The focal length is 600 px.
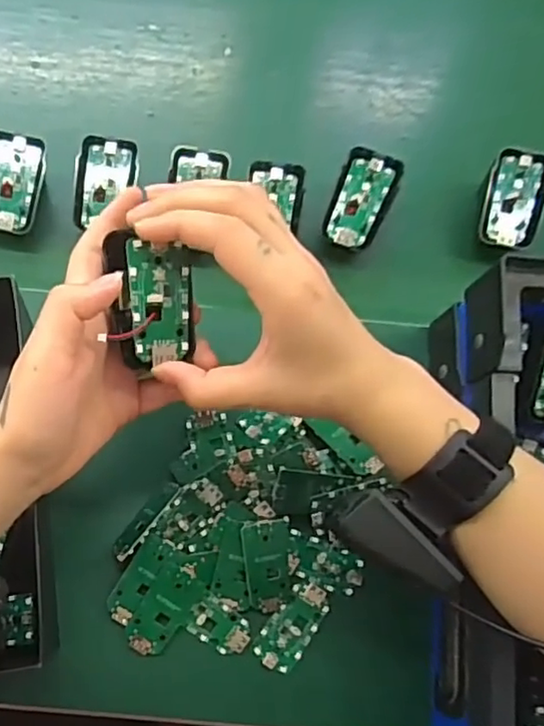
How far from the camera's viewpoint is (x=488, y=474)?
326 mm

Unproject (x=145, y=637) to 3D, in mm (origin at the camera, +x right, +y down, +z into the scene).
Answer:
(-86, 187, 370)

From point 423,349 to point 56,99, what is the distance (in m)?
0.353

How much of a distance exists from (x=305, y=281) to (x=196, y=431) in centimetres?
16.6

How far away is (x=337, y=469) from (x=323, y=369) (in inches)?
5.87

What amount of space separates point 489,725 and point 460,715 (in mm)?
25

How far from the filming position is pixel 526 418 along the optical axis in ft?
1.523

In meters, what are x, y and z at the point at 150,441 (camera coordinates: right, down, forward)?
(-0.092, 0.061, 0.426)

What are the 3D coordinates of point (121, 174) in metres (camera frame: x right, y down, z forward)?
(-0.118, -0.132, 0.471)

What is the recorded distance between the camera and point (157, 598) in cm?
37.8

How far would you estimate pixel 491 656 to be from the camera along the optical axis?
0.352m

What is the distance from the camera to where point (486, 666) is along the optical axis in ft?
1.160

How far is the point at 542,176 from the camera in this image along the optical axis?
1.780 feet

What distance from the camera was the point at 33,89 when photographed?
519 millimetres

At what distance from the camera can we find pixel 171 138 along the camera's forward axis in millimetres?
529

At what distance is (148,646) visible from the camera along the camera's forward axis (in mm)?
369

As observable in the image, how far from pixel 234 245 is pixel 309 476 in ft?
0.623
